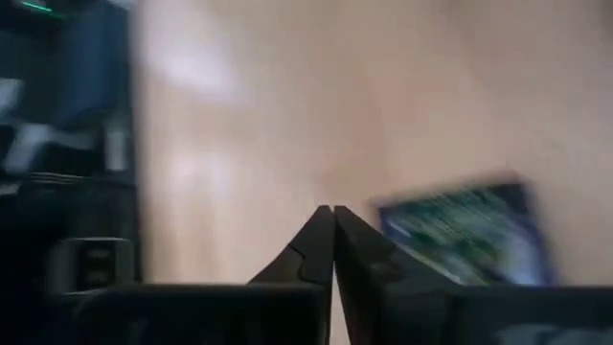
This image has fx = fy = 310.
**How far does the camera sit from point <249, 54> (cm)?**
22.9 cm or so.

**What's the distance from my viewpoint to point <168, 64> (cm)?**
That's 29.3 cm.

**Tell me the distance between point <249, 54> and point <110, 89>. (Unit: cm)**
That's roughly 20.4 cm.

